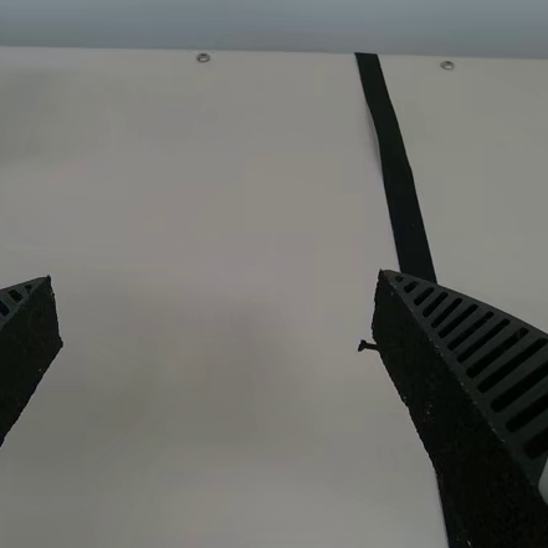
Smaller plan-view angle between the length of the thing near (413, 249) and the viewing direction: 5 deg
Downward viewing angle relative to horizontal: 52 deg
